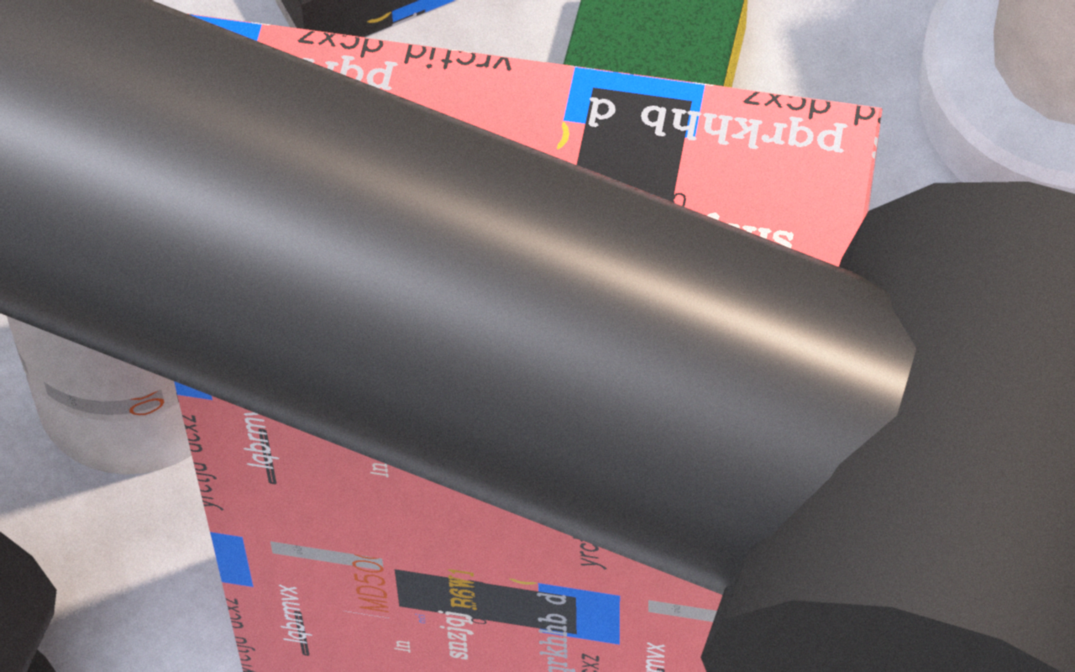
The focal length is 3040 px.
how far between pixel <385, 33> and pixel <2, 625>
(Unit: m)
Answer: Somewhere around 0.360 m.
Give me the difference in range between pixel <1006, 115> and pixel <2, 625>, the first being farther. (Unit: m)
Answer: Depth difference is 0.198 m.
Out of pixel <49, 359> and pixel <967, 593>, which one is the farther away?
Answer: Pixel <49, 359> is further.
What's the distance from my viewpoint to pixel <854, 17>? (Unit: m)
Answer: I'd estimate 1.234 m.
